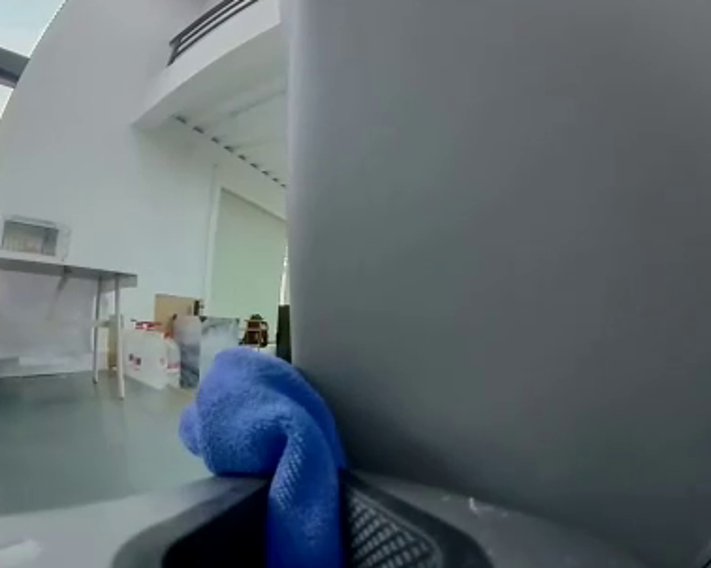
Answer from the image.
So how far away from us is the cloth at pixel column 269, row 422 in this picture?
0.3 feet

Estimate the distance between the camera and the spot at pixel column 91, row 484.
1.5 feet

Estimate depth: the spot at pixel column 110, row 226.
6.8 feet

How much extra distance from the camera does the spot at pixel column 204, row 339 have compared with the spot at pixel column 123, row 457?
5.8 feet

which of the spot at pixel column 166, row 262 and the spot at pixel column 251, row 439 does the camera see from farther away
the spot at pixel column 166, row 262

